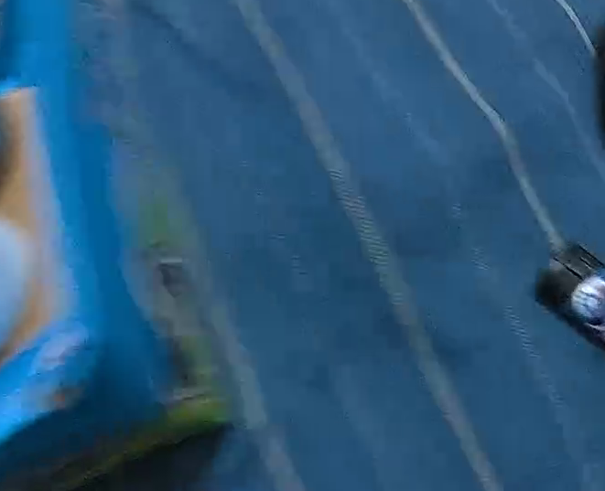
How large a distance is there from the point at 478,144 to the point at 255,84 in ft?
0.321

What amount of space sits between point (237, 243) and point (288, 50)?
9.2 centimetres

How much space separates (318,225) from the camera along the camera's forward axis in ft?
0.711

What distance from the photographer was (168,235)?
0.741 ft

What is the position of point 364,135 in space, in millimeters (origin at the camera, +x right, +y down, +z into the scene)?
(24, -45, 225)

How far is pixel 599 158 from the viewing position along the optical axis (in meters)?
0.208

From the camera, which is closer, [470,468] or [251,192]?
[470,468]

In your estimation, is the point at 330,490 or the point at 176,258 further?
the point at 176,258

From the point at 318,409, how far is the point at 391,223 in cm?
7.5

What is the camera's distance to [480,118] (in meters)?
0.220

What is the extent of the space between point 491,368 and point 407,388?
0.032m

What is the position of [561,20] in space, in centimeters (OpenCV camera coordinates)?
(11.2, -11.3, 23.1)

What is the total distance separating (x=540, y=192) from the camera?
0.680 ft

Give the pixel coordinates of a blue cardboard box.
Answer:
(69, 350)

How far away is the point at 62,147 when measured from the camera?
0.120m

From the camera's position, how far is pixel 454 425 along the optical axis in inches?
7.35

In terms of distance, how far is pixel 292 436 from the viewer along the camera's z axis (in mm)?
195

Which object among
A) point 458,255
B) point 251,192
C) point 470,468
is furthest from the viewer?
point 251,192
